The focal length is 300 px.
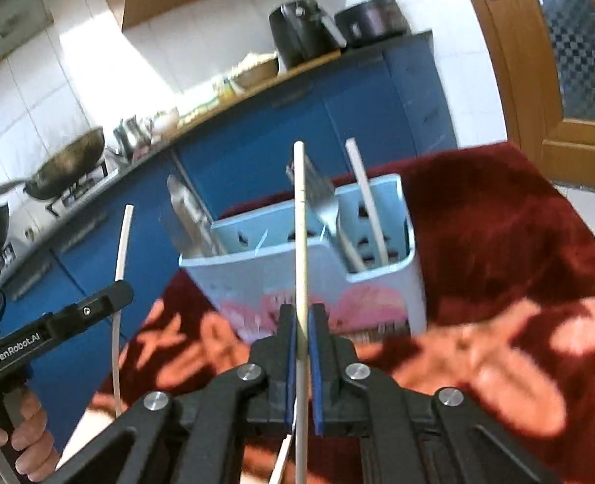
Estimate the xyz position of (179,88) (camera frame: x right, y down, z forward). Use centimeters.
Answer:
(-47.5, -61.4, 104.0)

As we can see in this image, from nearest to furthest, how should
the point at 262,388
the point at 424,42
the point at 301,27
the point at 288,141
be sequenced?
the point at 262,388 < the point at 288,141 < the point at 301,27 < the point at 424,42

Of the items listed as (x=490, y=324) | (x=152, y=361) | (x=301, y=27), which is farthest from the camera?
(x=301, y=27)

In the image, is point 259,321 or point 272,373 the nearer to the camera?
point 272,373

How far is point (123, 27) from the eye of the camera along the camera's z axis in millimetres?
812

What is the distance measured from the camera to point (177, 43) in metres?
0.98

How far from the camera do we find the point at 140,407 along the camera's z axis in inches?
2.44

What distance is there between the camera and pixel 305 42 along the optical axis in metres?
0.97

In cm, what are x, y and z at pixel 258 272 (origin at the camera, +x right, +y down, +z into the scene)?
(-2.8, 2.2, 21.4)

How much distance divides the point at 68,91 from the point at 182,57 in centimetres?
48.7

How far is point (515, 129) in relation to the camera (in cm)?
104.2

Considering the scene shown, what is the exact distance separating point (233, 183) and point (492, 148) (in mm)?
599

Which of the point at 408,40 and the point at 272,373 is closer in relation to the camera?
the point at 272,373

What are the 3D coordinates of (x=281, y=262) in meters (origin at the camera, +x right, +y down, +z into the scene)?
(-0.011, 0.013, 0.202)

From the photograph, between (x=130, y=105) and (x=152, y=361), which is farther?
(x=130, y=105)

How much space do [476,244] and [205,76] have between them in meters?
1.21

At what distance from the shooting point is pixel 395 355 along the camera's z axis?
0.21m

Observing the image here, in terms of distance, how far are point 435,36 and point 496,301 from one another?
1.37 meters

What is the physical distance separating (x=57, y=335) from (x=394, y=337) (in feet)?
0.77

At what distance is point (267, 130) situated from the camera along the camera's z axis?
2.540 ft

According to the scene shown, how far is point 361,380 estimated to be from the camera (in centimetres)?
7.6

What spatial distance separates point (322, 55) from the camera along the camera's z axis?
100.4cm

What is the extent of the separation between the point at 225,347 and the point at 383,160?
0.95 m
